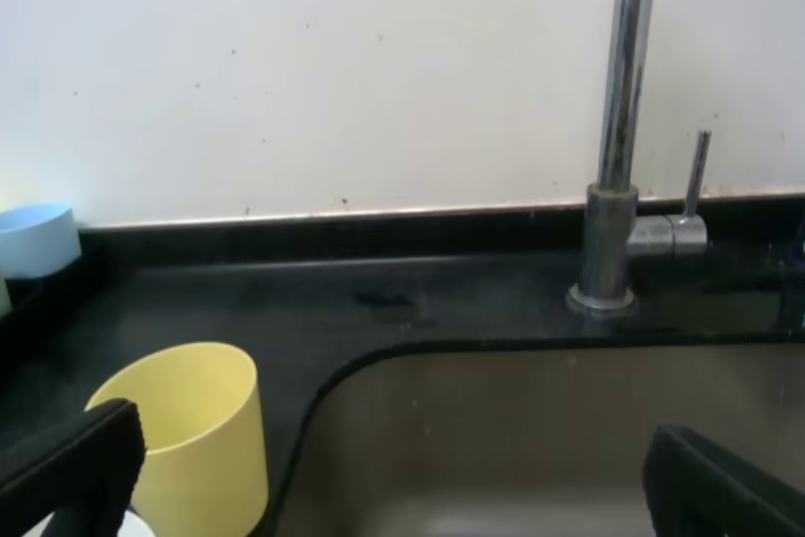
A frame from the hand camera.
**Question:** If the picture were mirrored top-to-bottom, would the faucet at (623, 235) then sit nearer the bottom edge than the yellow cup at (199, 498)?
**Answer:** yes

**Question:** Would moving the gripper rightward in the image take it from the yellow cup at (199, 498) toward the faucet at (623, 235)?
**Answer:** yes

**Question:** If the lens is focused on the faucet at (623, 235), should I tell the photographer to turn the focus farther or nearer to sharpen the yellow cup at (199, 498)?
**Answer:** nearer

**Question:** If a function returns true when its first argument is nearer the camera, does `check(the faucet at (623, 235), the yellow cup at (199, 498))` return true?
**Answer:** no

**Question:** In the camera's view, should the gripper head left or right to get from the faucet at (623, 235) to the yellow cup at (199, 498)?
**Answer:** left

